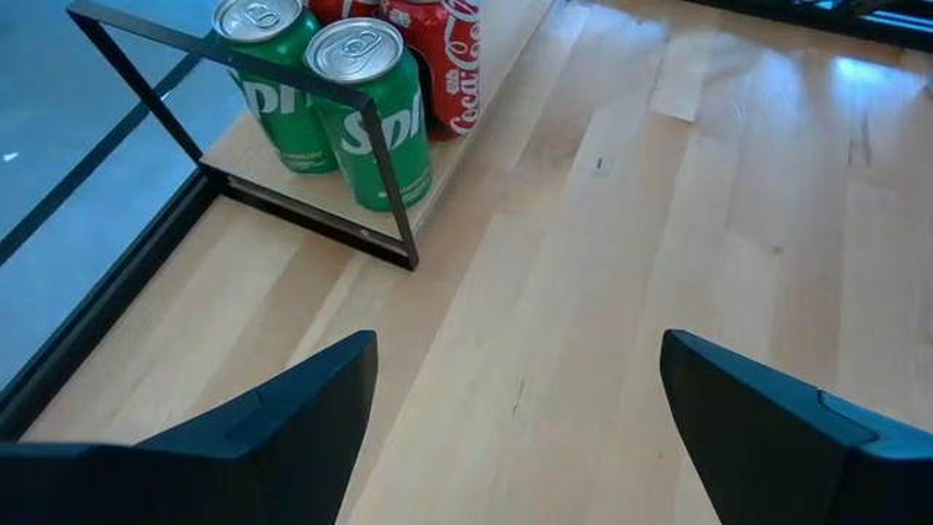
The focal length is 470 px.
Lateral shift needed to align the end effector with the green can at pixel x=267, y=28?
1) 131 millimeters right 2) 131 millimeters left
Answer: 2
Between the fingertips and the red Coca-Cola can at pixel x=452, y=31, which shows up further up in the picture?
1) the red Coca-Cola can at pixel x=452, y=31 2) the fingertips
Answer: 1
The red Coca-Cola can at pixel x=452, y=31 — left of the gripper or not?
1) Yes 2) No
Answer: 1
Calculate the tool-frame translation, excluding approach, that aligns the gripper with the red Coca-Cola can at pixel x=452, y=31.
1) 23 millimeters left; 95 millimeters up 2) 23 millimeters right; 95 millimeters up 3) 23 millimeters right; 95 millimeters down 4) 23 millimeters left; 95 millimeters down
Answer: 1
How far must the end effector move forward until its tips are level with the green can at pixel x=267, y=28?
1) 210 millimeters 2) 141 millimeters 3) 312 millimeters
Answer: 1
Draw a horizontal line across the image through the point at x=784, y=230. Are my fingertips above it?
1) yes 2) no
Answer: 2
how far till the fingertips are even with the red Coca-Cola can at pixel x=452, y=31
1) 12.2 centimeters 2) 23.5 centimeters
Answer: 2
